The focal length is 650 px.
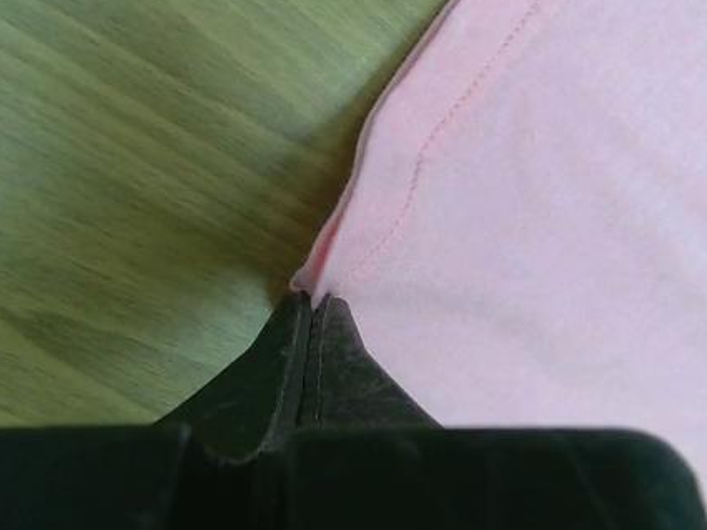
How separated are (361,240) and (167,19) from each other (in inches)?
2.69

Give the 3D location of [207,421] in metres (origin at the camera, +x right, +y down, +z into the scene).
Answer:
(-0.018, 0.019, 0.079)

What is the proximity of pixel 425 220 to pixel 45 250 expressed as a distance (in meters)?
0.09

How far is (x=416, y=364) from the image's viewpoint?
0.19m

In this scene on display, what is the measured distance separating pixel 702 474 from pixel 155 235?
0.725 ft

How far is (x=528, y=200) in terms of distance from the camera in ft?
0.58

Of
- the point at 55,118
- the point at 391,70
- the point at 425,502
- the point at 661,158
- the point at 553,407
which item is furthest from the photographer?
the point at 553,407

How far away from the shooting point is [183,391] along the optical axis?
0.17 meters

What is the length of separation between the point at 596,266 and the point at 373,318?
0.07 m

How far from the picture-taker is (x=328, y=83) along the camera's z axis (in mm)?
151

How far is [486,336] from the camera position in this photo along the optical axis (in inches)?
7.49

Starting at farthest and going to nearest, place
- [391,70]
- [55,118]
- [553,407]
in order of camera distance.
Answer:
[553,407] > [391,70] > [55,118]

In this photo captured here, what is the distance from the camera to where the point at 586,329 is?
0.20 meters

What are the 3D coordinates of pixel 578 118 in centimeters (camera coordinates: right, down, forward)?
(6.0, -3.9, 17.4)

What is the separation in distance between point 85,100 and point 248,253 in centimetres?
5.1

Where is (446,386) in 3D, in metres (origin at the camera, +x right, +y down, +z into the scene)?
(0.027, 0.035, 0.193)

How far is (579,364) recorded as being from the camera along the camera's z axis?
207 mm

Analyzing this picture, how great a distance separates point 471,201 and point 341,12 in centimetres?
5.9

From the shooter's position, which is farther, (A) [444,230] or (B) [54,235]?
(A) [444,230]

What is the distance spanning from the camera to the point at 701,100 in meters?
0.19

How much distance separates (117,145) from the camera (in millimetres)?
141

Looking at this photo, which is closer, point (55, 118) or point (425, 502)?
point (425, 502)

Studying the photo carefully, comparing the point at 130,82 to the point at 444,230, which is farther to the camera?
the point at 444,230
